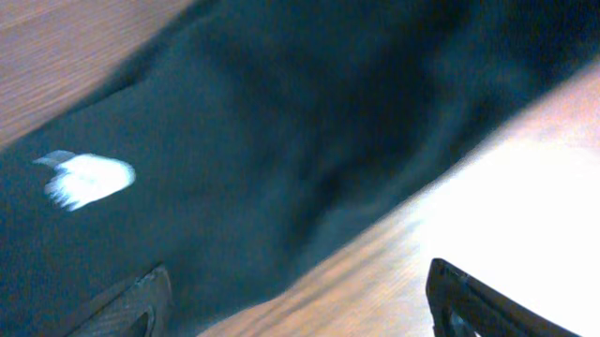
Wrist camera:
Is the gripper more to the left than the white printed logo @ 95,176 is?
no
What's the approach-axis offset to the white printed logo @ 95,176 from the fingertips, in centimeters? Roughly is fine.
9 cm forward.
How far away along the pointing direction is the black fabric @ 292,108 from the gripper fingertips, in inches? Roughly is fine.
6 in from the fingertips.
